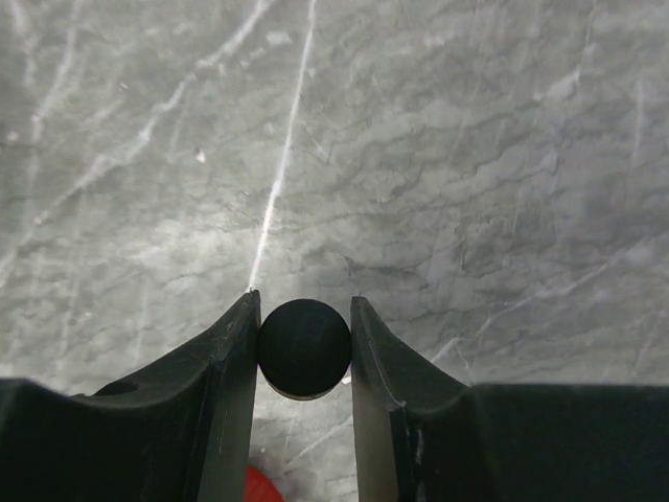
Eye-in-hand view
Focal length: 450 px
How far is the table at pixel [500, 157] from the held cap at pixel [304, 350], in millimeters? 100
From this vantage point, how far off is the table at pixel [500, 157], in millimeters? 167
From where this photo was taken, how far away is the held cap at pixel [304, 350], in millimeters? 132
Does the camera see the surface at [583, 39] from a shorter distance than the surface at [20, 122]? yes
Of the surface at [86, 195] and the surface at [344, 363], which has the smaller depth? surface at [344, 363]
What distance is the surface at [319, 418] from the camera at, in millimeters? 186
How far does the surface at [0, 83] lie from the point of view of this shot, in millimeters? 187
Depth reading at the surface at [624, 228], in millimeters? 165
